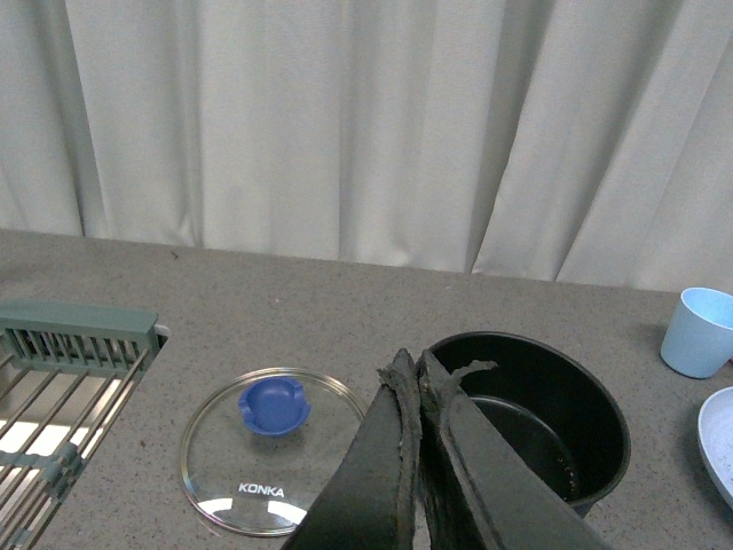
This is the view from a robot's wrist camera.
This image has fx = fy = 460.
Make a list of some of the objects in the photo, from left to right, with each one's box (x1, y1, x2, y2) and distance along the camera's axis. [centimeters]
white curtain: [0, 0, 733, 291], 57.3 cm
green dish rack: [0, 299, 163, 549], 56.8 cm
glass pot lid: [180, 367, 365, 536], 40.5 cm
black pot: [431, 332, 630, 517], 42.5 cm
blue cup: [661, 288, 733, 378], 49.9 cm
white plate: [697, 387, 733, 509], 45.0 cm

